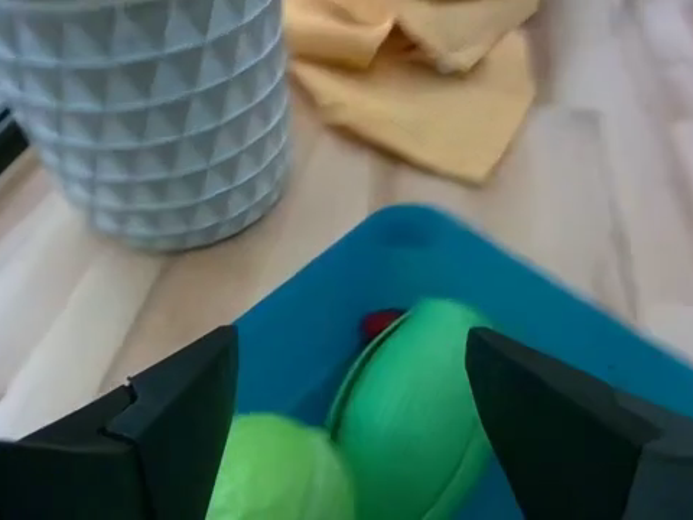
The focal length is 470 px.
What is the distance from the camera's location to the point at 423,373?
18.2 cm

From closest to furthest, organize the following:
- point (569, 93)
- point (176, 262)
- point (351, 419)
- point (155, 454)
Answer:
point (155, 454) → point (351, 419) → point (176, 262) → point (569, 93)

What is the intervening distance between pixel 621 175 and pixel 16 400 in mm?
364

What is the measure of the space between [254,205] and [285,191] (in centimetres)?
3.8

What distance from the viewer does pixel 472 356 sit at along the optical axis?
10.6 cm

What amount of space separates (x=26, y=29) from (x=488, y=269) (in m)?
0.200

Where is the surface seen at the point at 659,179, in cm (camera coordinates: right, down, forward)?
(19.4, -5.0, 30.4)

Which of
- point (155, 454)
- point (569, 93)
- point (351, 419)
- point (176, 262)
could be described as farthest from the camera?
point (569, 93)

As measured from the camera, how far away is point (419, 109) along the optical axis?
13.41 inches

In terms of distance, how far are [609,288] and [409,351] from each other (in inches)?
5.33

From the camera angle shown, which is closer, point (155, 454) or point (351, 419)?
point (155, 454)

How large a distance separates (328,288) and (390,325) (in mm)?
38

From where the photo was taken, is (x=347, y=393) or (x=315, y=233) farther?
(x=315, y=233)

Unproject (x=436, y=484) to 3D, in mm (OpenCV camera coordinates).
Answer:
(33, 82, 171)

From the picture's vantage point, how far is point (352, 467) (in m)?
0.172

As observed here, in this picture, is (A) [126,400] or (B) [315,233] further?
(B) [315,233]

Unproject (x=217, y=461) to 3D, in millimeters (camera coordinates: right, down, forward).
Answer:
(-25, 39, 89)

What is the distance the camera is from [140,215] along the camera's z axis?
23.4 centimetres

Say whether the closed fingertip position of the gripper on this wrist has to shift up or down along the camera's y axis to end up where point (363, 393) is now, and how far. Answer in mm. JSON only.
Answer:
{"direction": "down", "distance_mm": 33}

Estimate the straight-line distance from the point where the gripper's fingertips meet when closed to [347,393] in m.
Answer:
0.093

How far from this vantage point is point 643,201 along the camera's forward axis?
0.292 m

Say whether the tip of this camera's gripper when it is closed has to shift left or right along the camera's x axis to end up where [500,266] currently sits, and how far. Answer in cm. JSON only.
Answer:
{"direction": "right", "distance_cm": 6.2}

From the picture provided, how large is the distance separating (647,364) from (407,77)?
0.891ft

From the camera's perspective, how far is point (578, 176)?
0.996ft

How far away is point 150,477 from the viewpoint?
6.0 cm

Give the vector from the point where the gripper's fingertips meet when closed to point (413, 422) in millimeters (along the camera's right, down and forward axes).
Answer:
(23, 40, 64)

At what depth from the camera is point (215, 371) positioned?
3.34 inches
